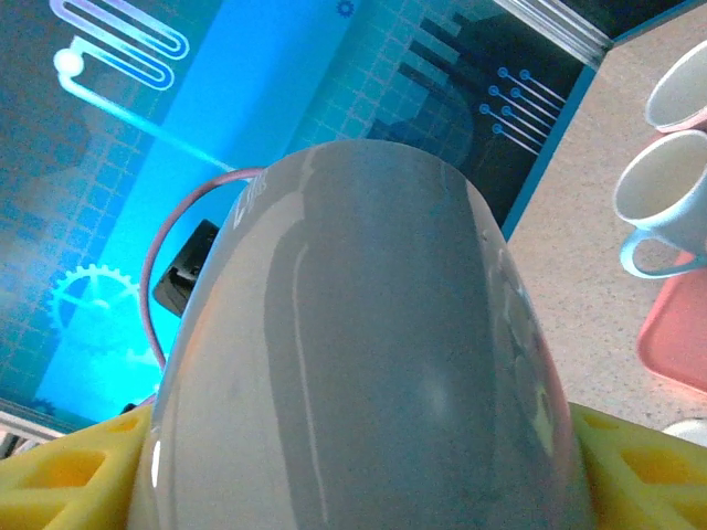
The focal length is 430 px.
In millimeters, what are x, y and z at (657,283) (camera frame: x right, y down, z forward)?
(305, 14, 431)

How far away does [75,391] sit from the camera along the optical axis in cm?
72.3

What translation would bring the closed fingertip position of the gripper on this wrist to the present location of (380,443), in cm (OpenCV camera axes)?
(0.2, -1.2, -3.6)

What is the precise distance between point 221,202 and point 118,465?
69.0 centimetres

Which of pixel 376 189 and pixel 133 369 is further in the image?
pixel 133 369

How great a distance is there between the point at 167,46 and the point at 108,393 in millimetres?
579

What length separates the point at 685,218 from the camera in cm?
32.6

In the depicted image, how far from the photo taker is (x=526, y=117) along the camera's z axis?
31.13 inches

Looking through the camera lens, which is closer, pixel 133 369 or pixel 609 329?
pixel 609 329

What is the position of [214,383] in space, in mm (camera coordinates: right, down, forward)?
(-21, 17, 66)

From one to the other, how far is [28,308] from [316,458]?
0.83 meters

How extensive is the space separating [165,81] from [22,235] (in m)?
0.33

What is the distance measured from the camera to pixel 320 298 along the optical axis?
68 millimetres

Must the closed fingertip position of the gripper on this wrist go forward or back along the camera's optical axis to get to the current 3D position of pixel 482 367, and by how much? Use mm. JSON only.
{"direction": "back", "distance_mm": 27}

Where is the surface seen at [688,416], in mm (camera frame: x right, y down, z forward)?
(270, 119, 346)

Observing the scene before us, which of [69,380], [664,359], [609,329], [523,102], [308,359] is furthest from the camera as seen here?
[523,102]

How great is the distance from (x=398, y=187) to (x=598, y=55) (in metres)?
0.89

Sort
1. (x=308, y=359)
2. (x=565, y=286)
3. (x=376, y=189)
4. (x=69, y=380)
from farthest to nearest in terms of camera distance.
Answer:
(x=69, y=380), (x=565, y=286), (x=376, y=189), (x=308, y=359)

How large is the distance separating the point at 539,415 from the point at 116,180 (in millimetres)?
762

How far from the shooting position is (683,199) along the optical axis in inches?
12.44

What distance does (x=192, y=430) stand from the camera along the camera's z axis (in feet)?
0.21

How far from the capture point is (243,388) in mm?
64

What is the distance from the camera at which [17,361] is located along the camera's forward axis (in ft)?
2.31

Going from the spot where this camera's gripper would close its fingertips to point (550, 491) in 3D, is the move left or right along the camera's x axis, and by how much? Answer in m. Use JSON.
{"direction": "right", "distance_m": 0.027}

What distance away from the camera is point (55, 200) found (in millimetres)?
678

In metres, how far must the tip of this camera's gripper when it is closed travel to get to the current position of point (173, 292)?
0.23

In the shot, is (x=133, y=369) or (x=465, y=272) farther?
(x=133, y=369)
